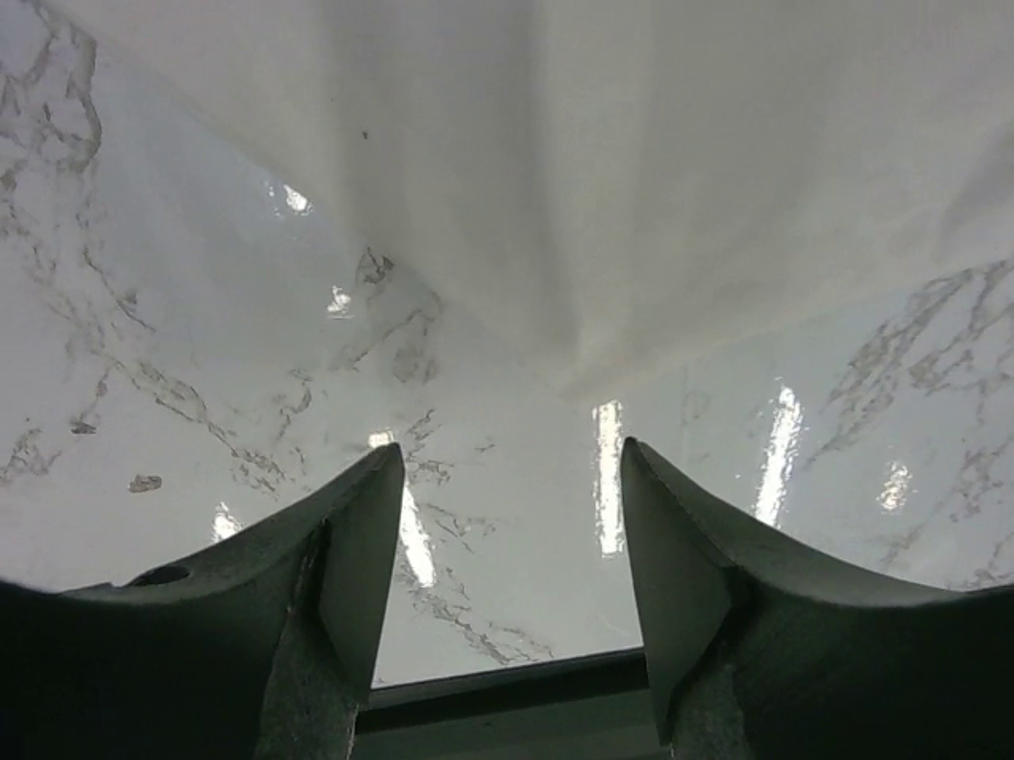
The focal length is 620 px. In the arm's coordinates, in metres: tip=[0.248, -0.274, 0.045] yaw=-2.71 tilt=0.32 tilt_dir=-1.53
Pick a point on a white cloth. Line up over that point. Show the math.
White cloth: at (645, 182)
Spot straight below the gripper: (494, 378)
Error right in the picture ~ 0.038 m
Error up in the picture ~ 0.055 m
Picture right, in the arm's axes = (cos(yaw), sin(yaw)) = (cos(-2.71), sin(-2.71)) = (-0.908, -0.418)
Picture up, in the arm's axes = (-sin(yaw), cos(yaw)) = (0.418, -0.908)
Move = error right * picture right + error up * picture up = 0.038 * (-0.908, -0.418) + 0.055 * (0.418, -0.908) = (-0.012, -0.066) m
Goal = tip + move = (0.248, -0.274) + (-0.012, -0.066) = (0.236, -0.340) m
Distance to move = sqrt((-0.012)**2 + (-0.066)**2) = 0.067 m
Lined up already (within 0.02 m)? 0.067 >= 0.02, so no
